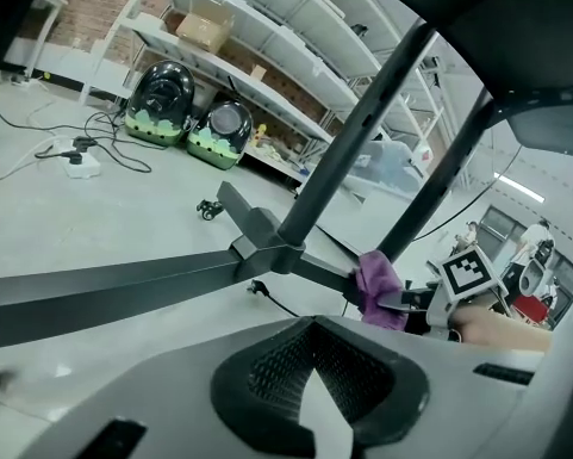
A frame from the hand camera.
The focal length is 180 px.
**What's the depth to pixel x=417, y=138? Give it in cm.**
It's 186.7 centimetres away.

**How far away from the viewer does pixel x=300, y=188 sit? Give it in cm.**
138.9 centimetres.

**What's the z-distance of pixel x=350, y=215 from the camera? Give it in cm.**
That's 92.3 centimetres.

